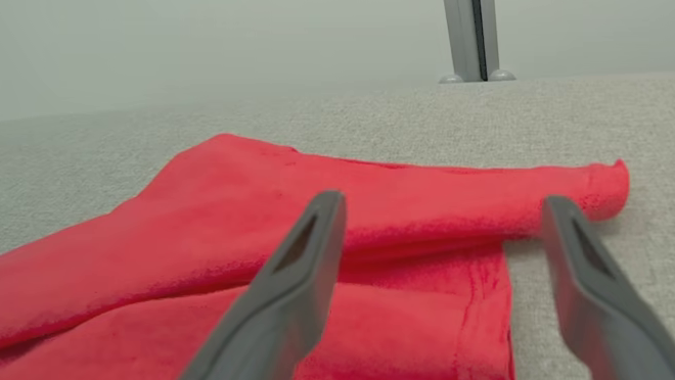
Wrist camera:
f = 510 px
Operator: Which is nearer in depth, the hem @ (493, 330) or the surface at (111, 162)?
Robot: hem @ (493, 330)
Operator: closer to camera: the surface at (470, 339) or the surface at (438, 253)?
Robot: surface at (470, 339)
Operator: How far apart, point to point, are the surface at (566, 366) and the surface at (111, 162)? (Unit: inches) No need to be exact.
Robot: 14
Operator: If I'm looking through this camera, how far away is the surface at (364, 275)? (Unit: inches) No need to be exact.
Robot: 8
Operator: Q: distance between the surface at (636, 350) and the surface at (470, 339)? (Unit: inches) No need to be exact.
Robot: 3
